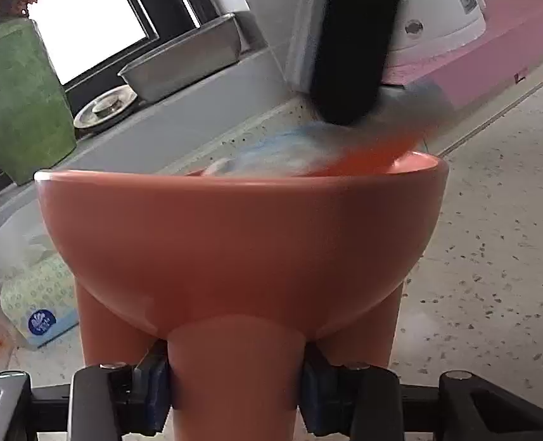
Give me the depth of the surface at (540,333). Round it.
The surface at (540,333) sits about 8 in away.

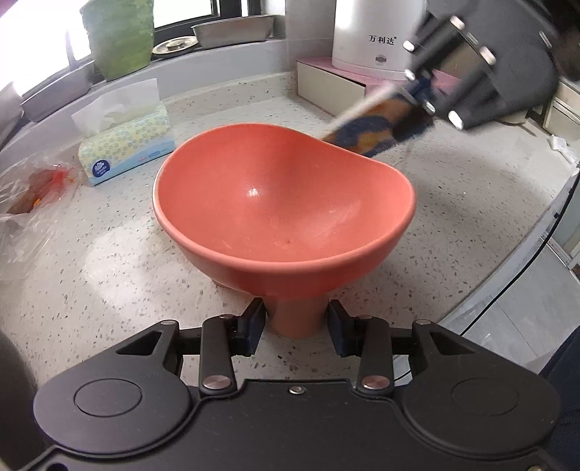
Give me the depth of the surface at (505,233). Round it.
The surface at (505,233) sits about 9 in away.

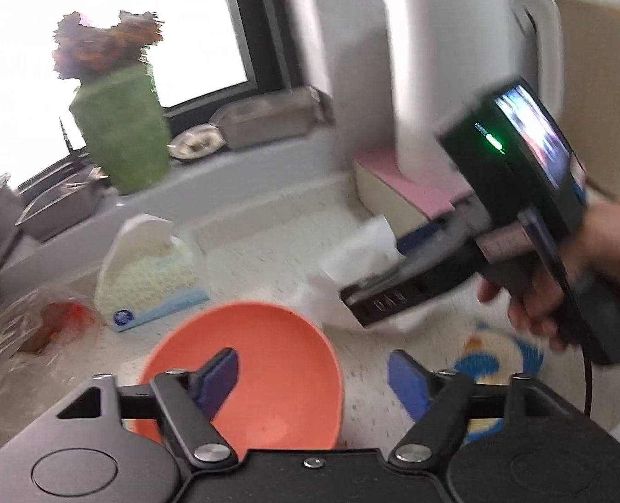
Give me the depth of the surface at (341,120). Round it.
The surface at (341,120) sits about 17 in away.

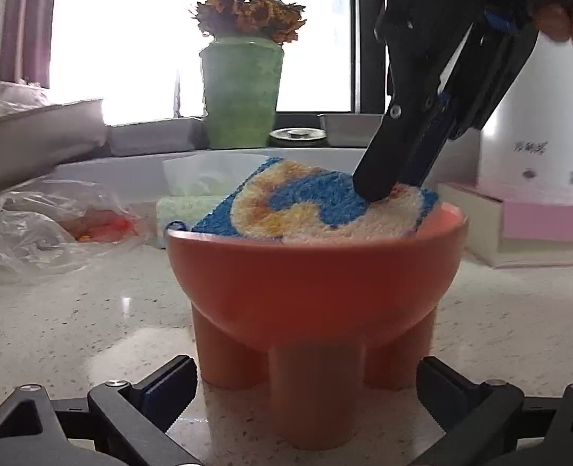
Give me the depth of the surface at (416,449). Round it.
The surface at (416,449) sits about 6 in away.

